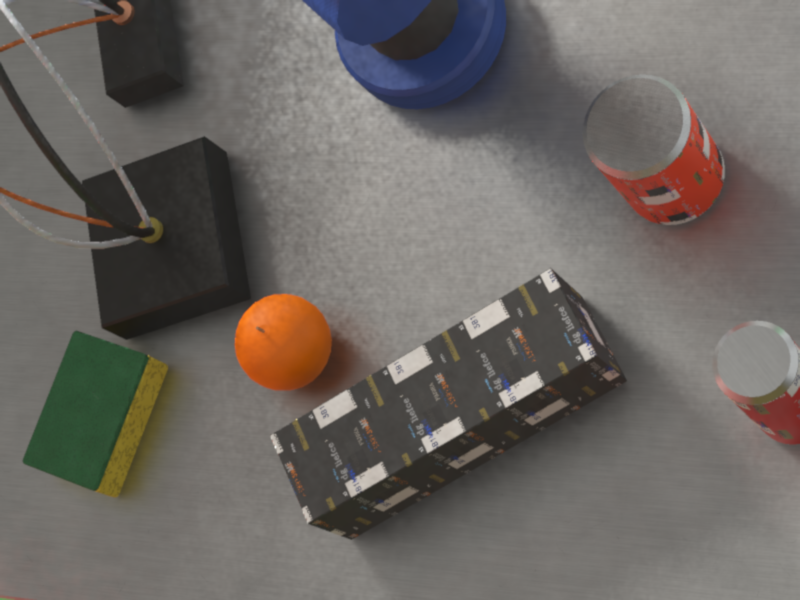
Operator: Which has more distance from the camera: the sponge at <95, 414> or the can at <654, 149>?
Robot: I think the sponge.
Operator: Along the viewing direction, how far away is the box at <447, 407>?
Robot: Roughly 1.26 metres from the viewpoint.
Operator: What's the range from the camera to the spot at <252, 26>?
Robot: 1.50 metres.
